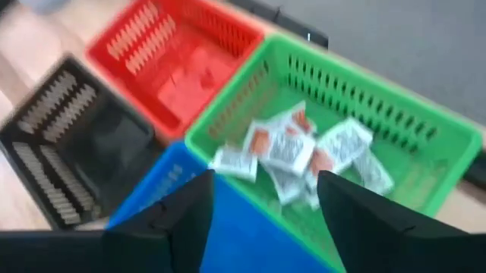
- Can you work out the 3D position of the packet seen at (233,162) relative to the camera? Please use x right, y forward, z up and give the numbers in centimetres.
= (-0.7, 17.6, -1.8)
